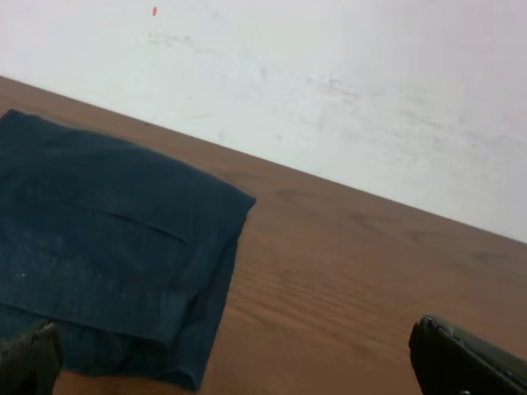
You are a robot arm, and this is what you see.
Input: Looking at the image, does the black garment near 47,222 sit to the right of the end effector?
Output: no
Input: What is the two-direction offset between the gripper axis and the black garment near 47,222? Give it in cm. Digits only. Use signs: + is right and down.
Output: (-14.4, 6.3)
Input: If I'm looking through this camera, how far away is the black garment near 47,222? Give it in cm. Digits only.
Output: 28.1
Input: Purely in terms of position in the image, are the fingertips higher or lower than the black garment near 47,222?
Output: lower
